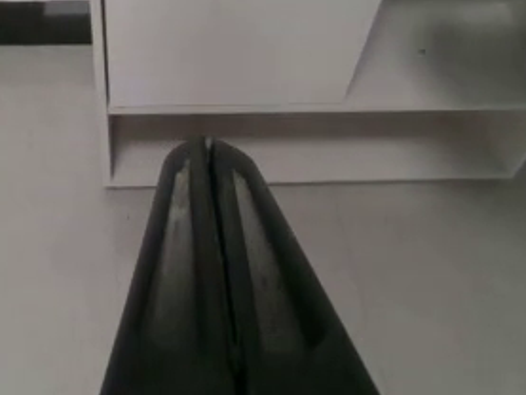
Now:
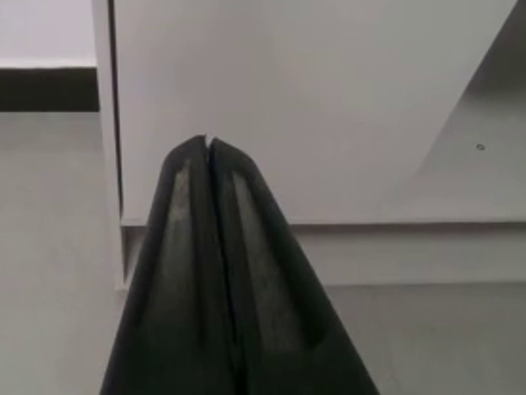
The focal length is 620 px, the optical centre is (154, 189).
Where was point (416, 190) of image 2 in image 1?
[365, 85]
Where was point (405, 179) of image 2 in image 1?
[353, 66]
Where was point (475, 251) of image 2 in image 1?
[422, 153]
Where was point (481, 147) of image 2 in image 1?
[421, 50]
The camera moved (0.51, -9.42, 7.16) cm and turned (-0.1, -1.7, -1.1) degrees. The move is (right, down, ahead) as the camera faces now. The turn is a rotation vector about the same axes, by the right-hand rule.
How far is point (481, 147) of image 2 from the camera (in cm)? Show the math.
In image 1: (421, 50)
Lens distortion: small
With the camera's turn undone = (421, 50) rotated by (0.1, 1.7, 1.1) degrees = (446, 52)
Disparity in y = 52 - 147 = -95 px
Pixels from centre = 52 - 189 = -137 px
Depth = (focal length * move down - pixels from centre * move ahead) / disparity = (620 * (-9.42) - (-137) * 7.16) / (-95) = (-5840.4 - (-980.92)) / (-95) = -4859.48 / (-95) = 51.2 cm
